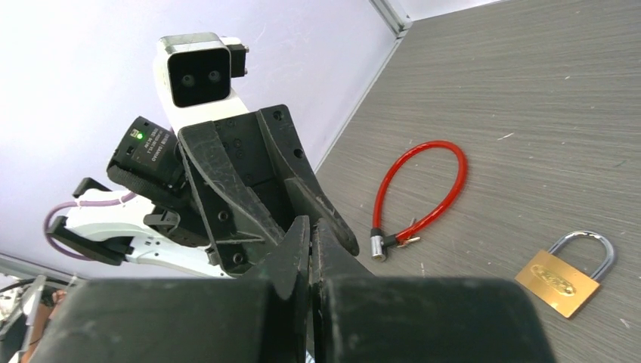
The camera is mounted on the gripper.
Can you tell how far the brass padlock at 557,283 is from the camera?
36.7 cm
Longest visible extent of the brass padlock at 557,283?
10.1 cm
